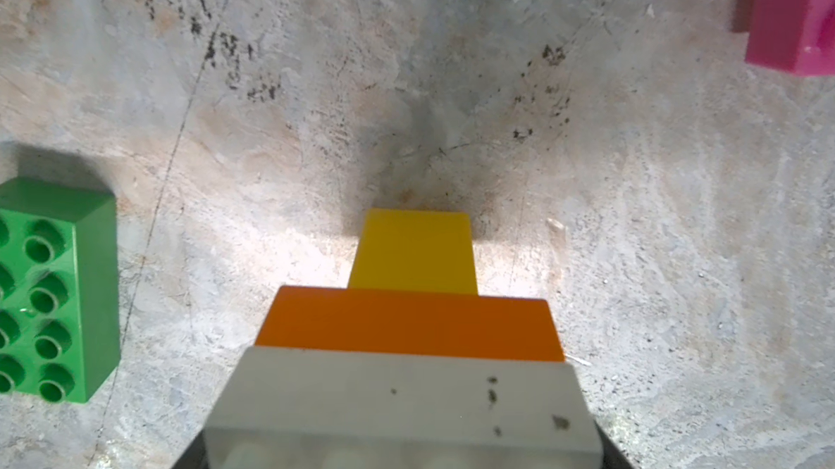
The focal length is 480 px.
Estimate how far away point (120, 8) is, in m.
0.132
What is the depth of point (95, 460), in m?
0.188
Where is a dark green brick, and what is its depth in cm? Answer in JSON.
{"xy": [40, 233], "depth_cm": 13.3}
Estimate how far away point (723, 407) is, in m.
0.175
